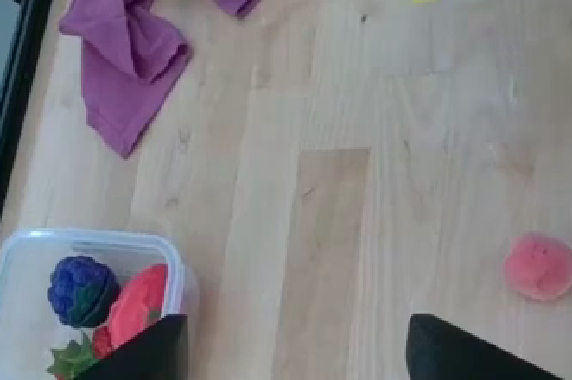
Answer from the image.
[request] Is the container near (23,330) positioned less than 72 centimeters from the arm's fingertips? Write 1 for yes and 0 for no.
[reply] 1
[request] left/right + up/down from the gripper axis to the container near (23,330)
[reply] 18.6 centimeters to the left / 15.0 centimeters down
